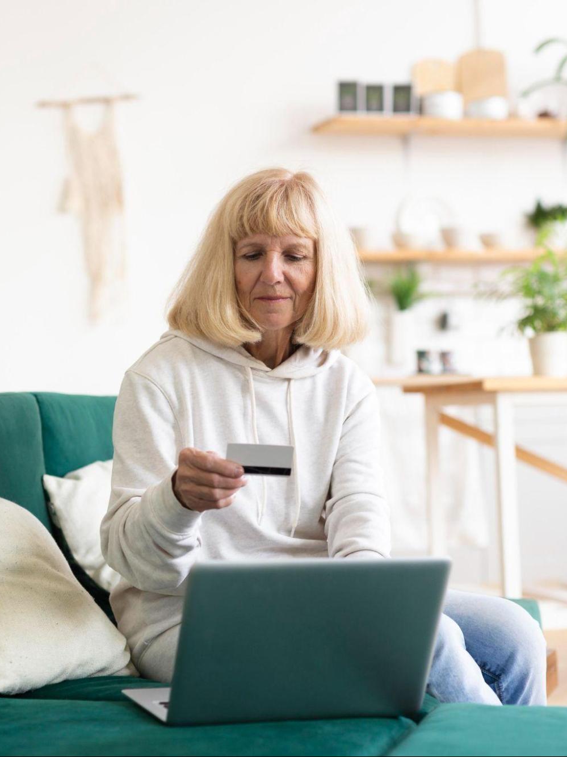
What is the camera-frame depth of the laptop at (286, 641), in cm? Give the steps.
Edge pixels: (124, 690), (428, 676)
Actual size parallel to the image plane ≈ 33.0 cm
Size in the image = √((428 - 124)² + (690 - 676)²) = 304 px
Focal length ≈ 1150 px
Distance = focal length × actual size / size in the image = 1150 × 33.0 / 304 = 124.8 cm
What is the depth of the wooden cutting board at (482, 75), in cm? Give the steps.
Edge pixels: (478, 47), (478, 100)
Actual size parallel to the image plane ≈ 20.8 cm
Size in the image = 100 - 47 = 53 px
Distance = focal length × actual size / size in the image = 1150 × 20.8 / 53 = 451.3 cm
